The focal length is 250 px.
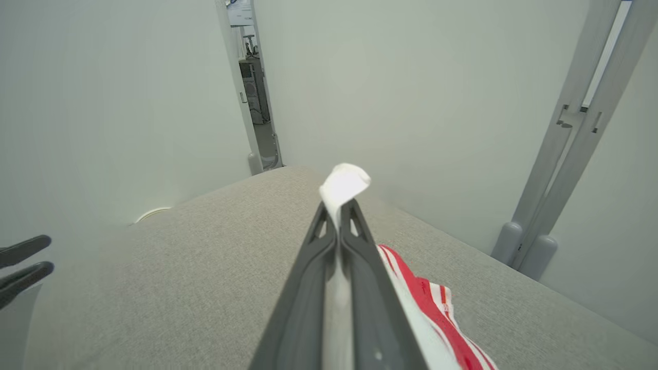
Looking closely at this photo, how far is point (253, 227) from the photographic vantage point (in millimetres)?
404

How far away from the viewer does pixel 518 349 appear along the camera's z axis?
9.29 inches

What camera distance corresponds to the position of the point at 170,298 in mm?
297

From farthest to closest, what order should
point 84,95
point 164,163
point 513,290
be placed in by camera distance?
point 164,163 > point 84,95 > point 513,290

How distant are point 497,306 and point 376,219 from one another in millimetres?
196

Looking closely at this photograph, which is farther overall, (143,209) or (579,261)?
(143,209)

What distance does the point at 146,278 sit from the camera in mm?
326

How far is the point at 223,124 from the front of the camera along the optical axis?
86.3 cm

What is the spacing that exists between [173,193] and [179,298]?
64.8 centimetres

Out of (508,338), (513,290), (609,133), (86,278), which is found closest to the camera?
(508,338)

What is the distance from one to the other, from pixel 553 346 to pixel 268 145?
1.188 m

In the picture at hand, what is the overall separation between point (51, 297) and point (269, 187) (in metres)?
0.351

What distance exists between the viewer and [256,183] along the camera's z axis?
1.771 ft

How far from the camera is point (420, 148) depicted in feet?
2.159

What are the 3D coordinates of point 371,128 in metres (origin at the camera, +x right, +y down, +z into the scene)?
(0.127, -0.165, 0.753)

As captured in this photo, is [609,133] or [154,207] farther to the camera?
[154,207]

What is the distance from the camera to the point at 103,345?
10.05 inches

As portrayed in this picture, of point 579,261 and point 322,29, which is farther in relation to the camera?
point 322,29

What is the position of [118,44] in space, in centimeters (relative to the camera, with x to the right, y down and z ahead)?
(-53.3, -35.4, 61.8)

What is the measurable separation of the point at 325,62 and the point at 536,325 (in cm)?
78.2

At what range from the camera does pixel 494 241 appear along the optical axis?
0.602m

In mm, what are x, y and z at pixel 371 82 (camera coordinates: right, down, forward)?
(119, -277, 692)

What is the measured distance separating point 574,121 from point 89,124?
107.2 centimetres
